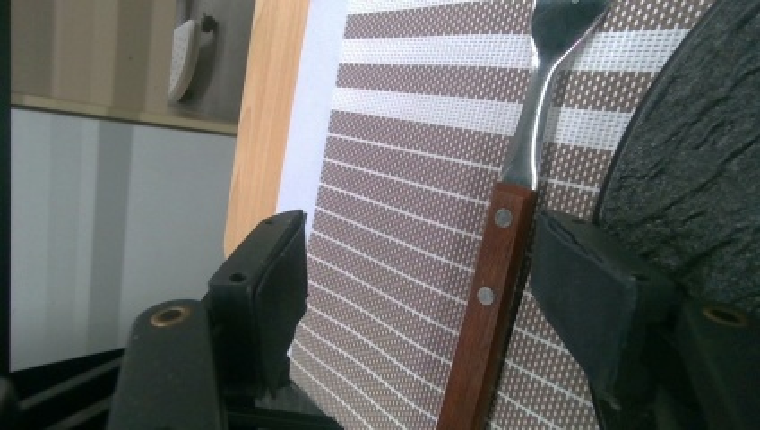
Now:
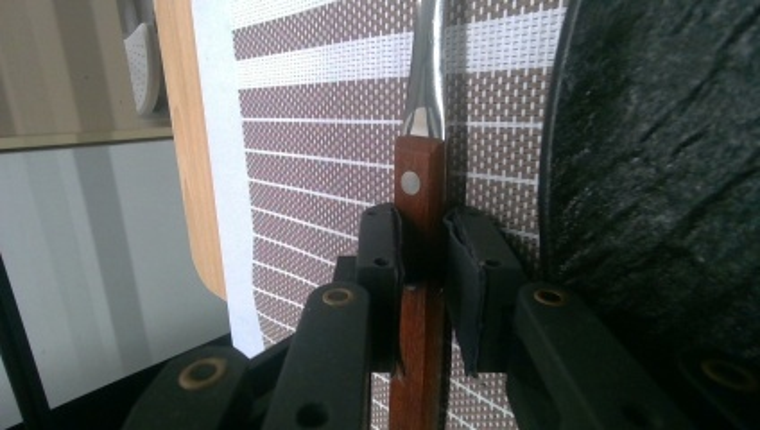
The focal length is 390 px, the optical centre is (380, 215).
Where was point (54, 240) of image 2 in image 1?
[57, 203]
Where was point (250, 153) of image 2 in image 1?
[327, 162]
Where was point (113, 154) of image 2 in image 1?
[136, 134]
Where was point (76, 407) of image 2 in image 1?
[32, 375]
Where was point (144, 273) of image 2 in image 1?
[134, 253]
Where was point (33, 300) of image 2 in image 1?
[19, 257]
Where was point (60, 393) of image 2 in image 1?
[21, 355]
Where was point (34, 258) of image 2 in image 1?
[33, 217]
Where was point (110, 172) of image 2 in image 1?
[128, 150]
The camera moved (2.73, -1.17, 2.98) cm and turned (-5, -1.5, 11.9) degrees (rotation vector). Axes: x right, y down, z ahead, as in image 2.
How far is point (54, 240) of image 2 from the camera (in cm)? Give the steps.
Match in image 1: (57, 203)
Lens distortion: small
With the camera's turn undone = (57, 203) rotated by (5, 1.5, -11.9) degrees = (75, 234)
Parallax in x = 75 - 54 = 21 px
Pixels from centre = 75 - 380 = -305 px
Depth = (focal length * move right - pixels from centre * move ahead) / parallax = (390 * 2.73 - (-305) * 2.98) / 21 = (1064.7 - (-908.9)) / 21 = 1973.6 / 21 = 94.0 cm
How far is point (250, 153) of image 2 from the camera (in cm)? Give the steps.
Match in image 1: (327, 162)
Lens distortion: small
With the camera's turn undone = (327, 162) rotated by (5, 1.5, -11.9) degrees = (323, 139)
Parallax in x = 323 - 250 = 73 px
Pixels from centre = 323 - 380 = -57 px
Depth = (focal length * move right - pixels from centre * move ahead) / parallax = (390 * 2.73 - (-57) * 2.98) / 73 = (1064.7 - (-169.86)) / 73 = 1234.56 / 73 = 16.9 cm
